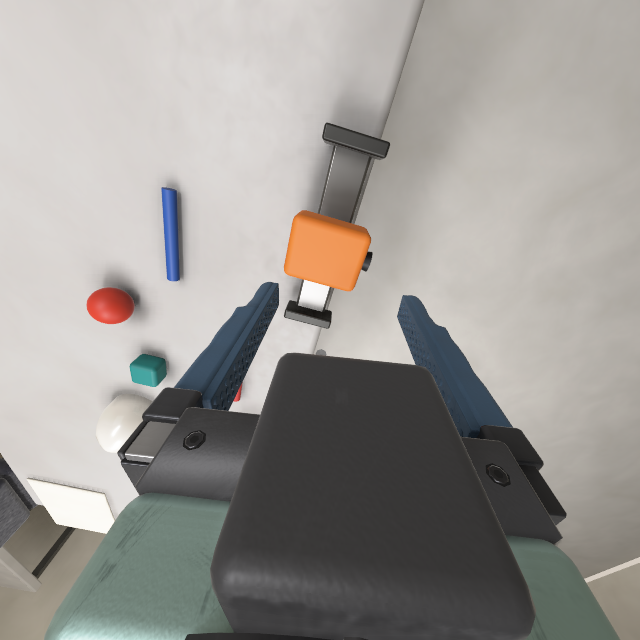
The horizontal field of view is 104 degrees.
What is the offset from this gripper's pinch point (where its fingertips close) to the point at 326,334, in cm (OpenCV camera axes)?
(2.3, 9.3, 120.1)

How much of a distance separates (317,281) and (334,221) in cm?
6.7

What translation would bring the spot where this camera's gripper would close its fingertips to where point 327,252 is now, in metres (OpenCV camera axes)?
(-0.005, -0.058, 0.096)

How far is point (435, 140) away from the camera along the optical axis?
910 millimetres

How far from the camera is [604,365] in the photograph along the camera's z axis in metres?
1.338

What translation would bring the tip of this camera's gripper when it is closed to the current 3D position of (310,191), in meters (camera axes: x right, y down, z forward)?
(-0.025, -0.155, 0.158)

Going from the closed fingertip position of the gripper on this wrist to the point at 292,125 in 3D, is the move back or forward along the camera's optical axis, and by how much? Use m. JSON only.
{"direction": "forward", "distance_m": 0.124}

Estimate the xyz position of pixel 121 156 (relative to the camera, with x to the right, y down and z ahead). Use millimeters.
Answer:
(-256, -211, 321)

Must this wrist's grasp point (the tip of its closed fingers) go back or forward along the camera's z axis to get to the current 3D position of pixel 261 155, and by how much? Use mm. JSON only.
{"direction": "forward", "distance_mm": 142}

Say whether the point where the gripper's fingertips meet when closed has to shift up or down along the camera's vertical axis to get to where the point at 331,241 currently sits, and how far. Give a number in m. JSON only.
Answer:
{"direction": "up", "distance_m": 0.068}

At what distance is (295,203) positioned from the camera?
0.334m

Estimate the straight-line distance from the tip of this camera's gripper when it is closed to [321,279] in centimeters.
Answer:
11.7

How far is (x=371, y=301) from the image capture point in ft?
4.100

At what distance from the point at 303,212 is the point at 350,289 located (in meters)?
0.097

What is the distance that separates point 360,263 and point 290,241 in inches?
3.08

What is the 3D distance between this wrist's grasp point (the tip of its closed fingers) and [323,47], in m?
0.284

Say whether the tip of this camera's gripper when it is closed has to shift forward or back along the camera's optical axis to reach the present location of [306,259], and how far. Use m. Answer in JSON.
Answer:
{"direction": "forward", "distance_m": 0.101}

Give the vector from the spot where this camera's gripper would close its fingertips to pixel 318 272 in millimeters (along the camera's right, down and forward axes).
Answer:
(-14, -39, 108)

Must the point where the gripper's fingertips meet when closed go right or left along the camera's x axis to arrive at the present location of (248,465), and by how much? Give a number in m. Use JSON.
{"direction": "left", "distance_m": 0.022}

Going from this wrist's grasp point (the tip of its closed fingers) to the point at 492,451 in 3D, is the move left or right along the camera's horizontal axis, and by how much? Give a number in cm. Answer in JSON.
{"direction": "right", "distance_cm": 2.8}
